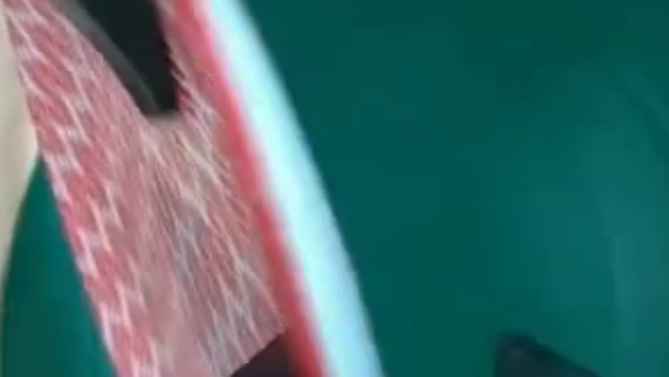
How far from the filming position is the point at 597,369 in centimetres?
20.5

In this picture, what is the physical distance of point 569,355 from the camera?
0.21 m

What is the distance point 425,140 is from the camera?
0.827 feet

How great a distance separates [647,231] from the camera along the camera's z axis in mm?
213

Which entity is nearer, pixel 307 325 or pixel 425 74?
pixel 307 325

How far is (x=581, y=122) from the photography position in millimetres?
232

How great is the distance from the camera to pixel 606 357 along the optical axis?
20.5 cm

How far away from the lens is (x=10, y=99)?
337mm

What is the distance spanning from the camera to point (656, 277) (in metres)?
0.21

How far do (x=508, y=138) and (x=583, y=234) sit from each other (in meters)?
0.04

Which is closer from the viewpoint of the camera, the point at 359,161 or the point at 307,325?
the point at 307,325

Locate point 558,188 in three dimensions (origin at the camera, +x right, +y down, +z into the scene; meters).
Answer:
(0.069, 0.000, 0.230)

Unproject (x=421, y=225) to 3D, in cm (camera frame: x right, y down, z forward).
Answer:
(2.8, 1.2, 24.2)

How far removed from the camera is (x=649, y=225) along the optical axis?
21.3cm

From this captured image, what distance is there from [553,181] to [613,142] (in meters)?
0.02

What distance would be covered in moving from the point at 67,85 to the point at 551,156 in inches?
5.62

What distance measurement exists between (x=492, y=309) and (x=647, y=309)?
0.144 ft

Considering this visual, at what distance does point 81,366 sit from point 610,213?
174 millimetres

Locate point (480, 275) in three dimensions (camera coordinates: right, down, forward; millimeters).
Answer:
(45, 27, 228)

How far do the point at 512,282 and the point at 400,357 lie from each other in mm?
41
